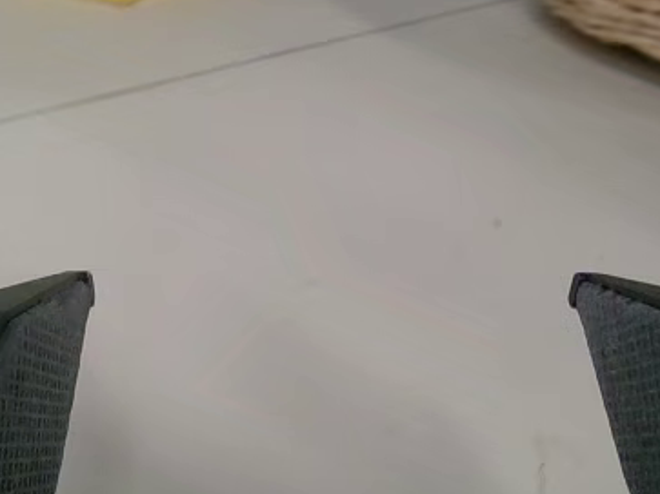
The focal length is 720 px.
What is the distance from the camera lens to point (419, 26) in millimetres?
369

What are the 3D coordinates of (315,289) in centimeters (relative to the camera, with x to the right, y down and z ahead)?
(-0.4, 1.1, 19.1)

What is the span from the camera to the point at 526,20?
0.397m

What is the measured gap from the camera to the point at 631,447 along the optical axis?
0.304 ft

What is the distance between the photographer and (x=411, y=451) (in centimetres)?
15.3

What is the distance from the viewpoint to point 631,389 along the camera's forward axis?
3.63 inches

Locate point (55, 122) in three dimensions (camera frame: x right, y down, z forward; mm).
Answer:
(-98, -45, 248)

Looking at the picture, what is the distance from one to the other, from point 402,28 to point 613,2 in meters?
0.101

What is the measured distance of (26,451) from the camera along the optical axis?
7.6cm

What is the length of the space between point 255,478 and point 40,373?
0.233 ft

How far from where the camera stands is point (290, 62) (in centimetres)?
31.3

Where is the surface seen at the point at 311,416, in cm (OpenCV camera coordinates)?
(-0.4, 3.7, 15.7)

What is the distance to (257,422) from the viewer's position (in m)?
0.154

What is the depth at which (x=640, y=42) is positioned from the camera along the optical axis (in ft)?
1.161

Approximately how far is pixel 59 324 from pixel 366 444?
84 mm
